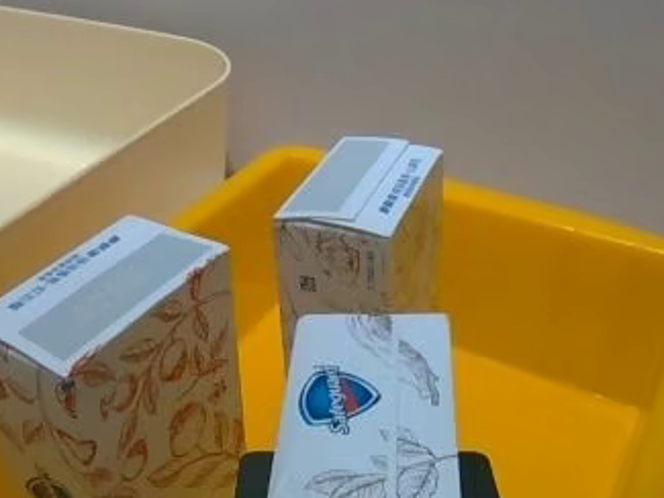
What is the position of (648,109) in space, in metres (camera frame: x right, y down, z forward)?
(0.138, -0.060, 0.358)

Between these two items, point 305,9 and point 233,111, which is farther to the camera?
point 233,111

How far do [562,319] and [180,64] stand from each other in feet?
0.799

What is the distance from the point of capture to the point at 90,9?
0.462 metres

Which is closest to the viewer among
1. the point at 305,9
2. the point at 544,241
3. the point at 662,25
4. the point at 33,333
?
the point at 33,333

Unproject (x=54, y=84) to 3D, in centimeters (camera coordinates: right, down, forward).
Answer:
(-16.1, -9.5, 47.1)

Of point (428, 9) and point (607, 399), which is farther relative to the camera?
point (428, 9)

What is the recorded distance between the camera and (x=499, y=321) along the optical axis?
0.319 meters

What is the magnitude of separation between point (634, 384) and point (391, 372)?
0.561 feet

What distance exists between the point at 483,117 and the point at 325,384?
0.851 feet

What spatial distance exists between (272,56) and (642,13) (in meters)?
0.179

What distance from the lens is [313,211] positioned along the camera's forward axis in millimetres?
225

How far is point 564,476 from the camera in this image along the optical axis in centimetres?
27.6

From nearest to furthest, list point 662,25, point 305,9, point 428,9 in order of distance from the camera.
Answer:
point 662,25
point 428,9
point 305,9

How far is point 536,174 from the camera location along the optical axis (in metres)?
0.394

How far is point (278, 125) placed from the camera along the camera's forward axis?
445 millimetres

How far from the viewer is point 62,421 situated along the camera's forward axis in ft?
0.569

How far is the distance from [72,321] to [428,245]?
0.124m

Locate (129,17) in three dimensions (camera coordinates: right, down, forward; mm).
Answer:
(-112, -127, 452)

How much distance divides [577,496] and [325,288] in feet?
0.387

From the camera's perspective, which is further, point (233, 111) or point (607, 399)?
point (233, 111)

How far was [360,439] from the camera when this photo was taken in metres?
0.151

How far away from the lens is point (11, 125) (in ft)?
1.616
